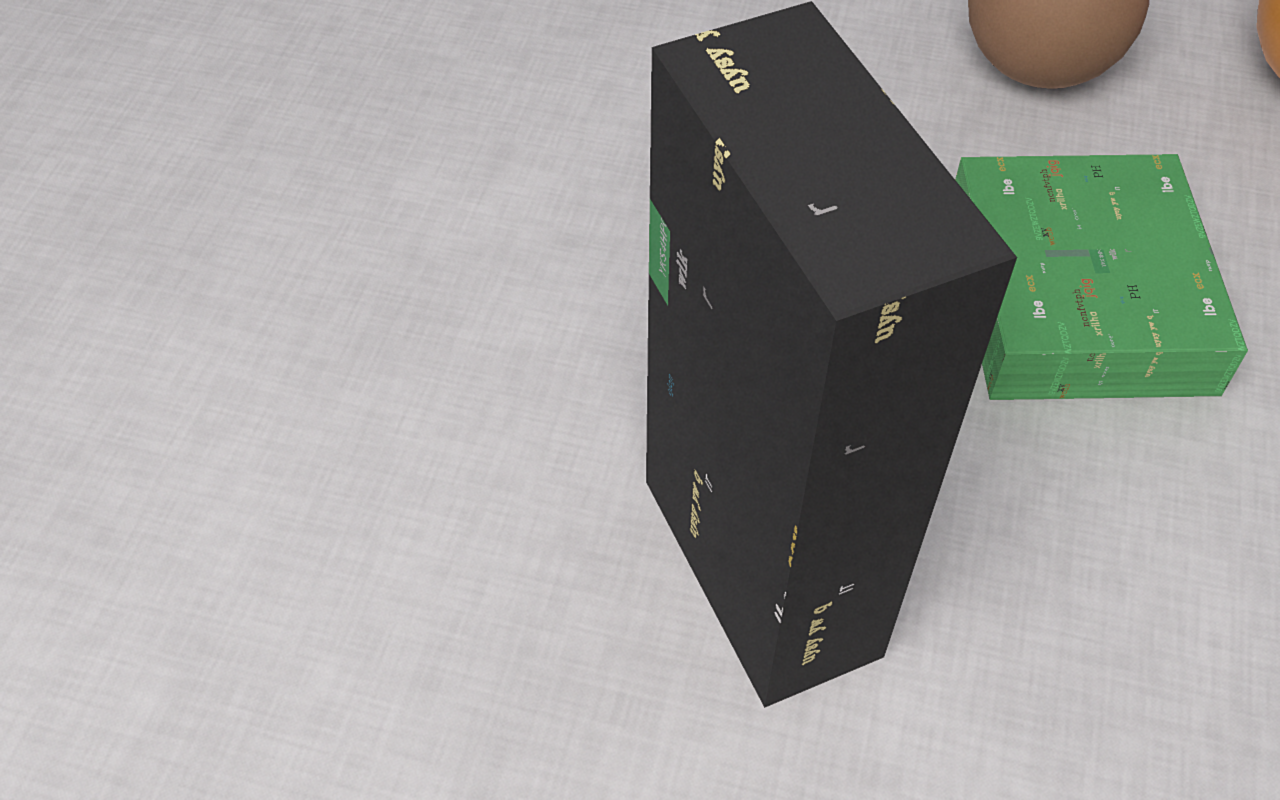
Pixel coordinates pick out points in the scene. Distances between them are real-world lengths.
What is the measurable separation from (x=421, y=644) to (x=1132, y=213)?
0.277m

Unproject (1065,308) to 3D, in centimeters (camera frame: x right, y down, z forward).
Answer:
(13.8, -3.0, 44.9)

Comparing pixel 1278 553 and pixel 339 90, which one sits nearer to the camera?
pixel 1278 553

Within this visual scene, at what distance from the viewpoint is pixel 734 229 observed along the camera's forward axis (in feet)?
0.947

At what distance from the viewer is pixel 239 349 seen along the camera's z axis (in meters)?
0.471

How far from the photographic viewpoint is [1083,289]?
454 millimetres

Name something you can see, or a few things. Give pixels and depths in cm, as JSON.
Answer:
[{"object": "box", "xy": [804, 338], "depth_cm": 27.2}]

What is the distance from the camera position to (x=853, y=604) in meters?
0.363

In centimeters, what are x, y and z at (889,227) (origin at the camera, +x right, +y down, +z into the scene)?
(4.8, -3.3, 26.7)

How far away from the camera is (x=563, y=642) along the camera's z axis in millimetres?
407

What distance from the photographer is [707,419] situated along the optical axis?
0.353 meters

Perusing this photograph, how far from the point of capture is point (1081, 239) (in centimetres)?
46.7

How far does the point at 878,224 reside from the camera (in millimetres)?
268

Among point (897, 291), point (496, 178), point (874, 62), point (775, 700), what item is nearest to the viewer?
point (897, 291)

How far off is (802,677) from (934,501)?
8.0 cm

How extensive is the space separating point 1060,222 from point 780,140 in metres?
0.222

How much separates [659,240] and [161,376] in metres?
0.209
